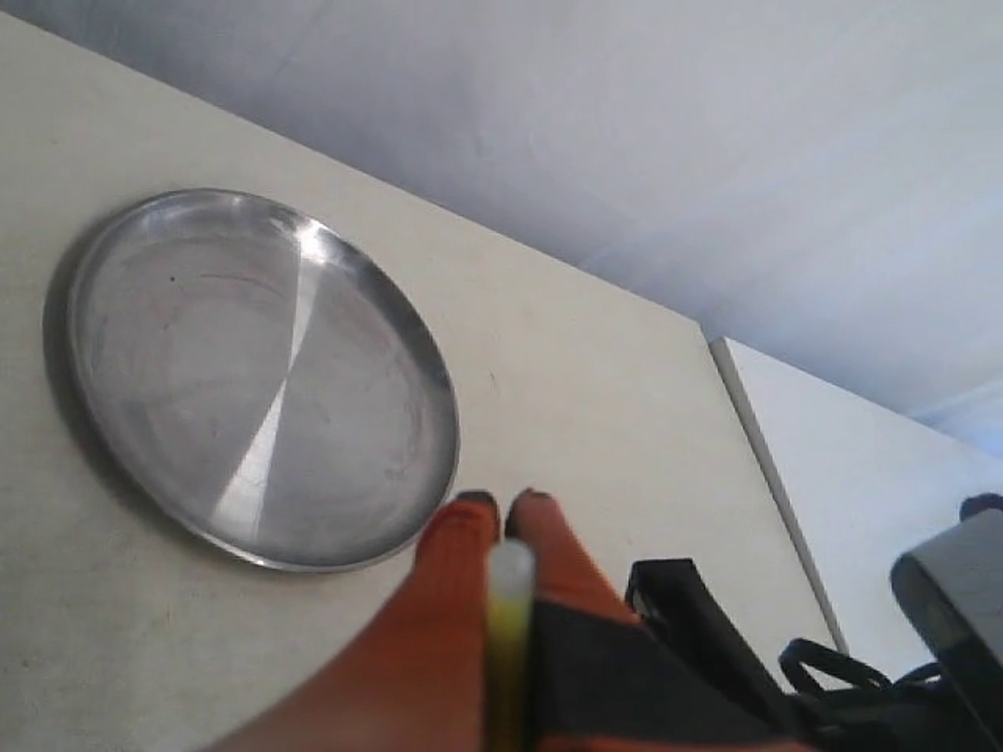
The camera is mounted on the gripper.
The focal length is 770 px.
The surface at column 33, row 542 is zero centimetres above the tabletop.
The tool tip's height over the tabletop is twenty-eight centimetres.
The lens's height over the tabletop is thirty-six centimetres.
